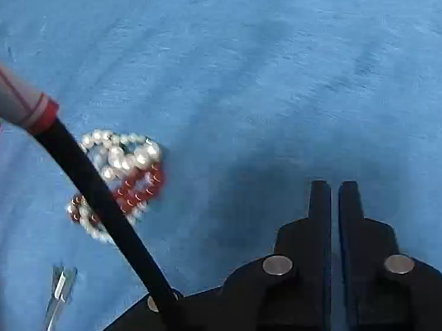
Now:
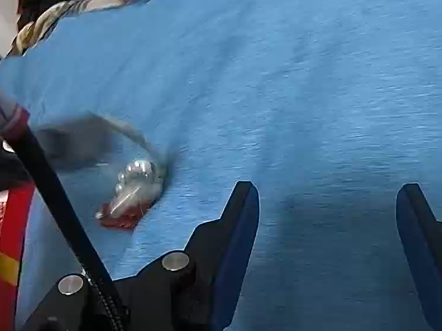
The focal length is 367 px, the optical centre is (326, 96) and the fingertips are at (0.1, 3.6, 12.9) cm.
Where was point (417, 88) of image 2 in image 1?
out of view
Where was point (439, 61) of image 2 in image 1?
out of view
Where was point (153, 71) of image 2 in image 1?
[155, 40]
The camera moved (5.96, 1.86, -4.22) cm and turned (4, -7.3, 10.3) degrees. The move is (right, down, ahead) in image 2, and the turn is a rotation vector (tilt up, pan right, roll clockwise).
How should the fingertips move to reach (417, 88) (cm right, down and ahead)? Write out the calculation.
Match in image 1: out of view, so can't triangulate
Depth ≈ 18.7 cm
Right of the camera ≈ 4.8 cm
Down from the camera ≈ -0.4 cm
From the fingertips = (right, down, depth) − fingertips = (4.8, -0.4, 18.7) − (0.1, 3.6, 12.9) = (4.7, -4.0, 5.8) cm
Is that point where the fingertips would close? no
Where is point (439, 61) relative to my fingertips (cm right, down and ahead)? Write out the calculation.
Match in image 1: out of view, so can't triangulate
Depth ≈ 19.0 cm
Right of the camera ≈ 6.1 cm
Down from the camera ≈ -1.9 cm
From the fingertips = (right, down, depth) − fingertips = (6.1, -1.9, 19.0) − (0.1, 3.6, 12.9) = (6.0, -5.5, 6.1) cm
Is that point where the fingertips would close? no
